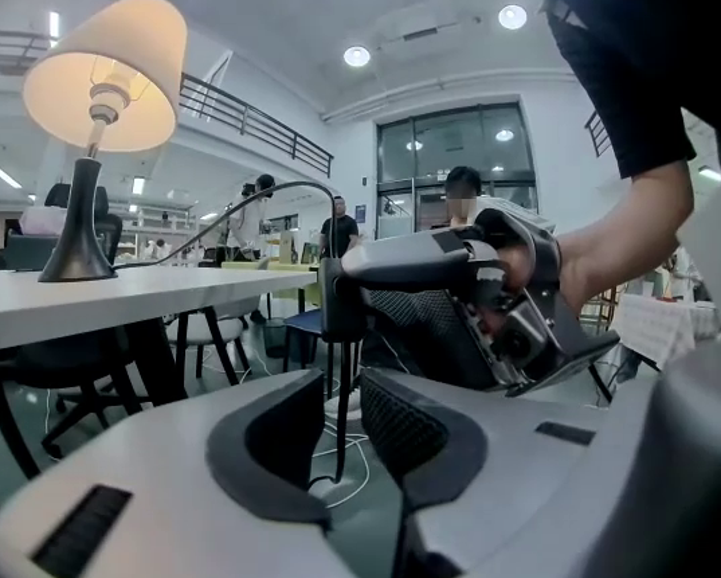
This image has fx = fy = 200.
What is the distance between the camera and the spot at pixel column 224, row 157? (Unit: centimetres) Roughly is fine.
236 cm.

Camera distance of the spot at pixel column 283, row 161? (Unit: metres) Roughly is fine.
3.30 m.

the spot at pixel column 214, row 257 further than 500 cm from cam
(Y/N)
N.

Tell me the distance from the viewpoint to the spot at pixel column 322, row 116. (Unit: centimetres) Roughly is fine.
426 cm.

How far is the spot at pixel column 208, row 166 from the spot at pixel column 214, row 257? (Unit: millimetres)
1601 mm.

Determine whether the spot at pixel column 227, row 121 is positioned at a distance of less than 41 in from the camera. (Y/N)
N.

